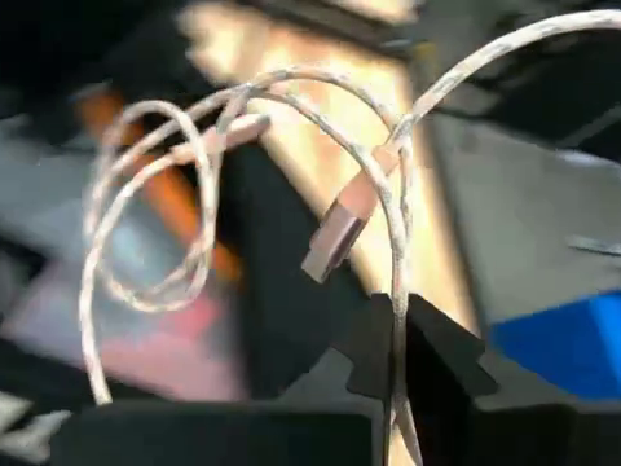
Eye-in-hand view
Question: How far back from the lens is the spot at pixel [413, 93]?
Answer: Maybe 71.0 centimetres.

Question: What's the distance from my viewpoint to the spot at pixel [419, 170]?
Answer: It's 63.7 centimetres away.

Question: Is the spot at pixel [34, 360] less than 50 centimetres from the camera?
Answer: yes

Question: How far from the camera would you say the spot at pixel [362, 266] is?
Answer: Roughly 51.1 centimetres.

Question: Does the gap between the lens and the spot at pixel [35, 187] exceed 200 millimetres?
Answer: yes

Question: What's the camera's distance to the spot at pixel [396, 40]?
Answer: 72.5 centimetres.

